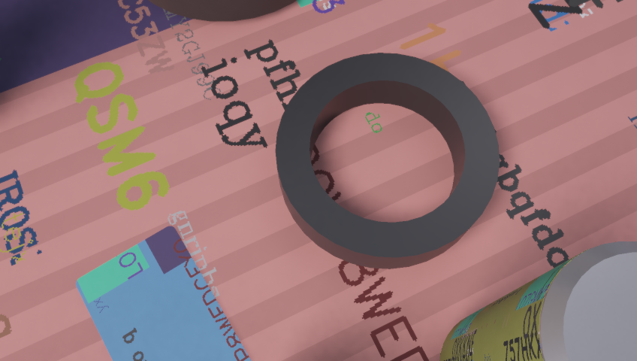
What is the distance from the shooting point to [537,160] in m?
0.299

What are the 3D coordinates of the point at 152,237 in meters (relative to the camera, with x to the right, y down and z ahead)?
(-0.084, 0.028, 0.283)

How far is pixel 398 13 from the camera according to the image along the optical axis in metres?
0.333

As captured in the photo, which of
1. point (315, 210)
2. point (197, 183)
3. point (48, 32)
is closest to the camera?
point (315, 210)

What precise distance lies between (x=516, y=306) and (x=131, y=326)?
0.181 m

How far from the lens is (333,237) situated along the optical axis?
259 mm

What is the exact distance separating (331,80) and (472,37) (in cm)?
9.6

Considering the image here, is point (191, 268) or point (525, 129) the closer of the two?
point (191, 268)

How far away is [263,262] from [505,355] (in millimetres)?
141

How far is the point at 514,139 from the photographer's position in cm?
30.4

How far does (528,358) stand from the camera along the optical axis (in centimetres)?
14.8

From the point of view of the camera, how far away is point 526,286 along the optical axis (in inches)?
6.84

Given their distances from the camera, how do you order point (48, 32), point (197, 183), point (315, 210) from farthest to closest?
1. point (48, 32)
2. point (197, 183)
3. point (315, 210)

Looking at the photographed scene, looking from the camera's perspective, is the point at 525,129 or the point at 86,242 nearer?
the point at 86,242

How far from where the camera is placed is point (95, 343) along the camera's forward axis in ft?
0.870

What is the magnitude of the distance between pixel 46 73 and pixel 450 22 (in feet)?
0.766

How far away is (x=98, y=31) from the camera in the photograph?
12.93 inches

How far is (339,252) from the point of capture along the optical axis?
0.269 m

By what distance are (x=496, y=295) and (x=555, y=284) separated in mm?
135

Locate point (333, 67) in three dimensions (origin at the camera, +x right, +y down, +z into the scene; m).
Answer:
(0.008, -0.059, 0.292)

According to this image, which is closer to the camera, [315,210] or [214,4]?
[315,210]

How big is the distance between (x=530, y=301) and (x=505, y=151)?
0.160 m

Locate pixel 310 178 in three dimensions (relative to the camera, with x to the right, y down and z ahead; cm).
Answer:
(-0.4, -0.1, 26.9)
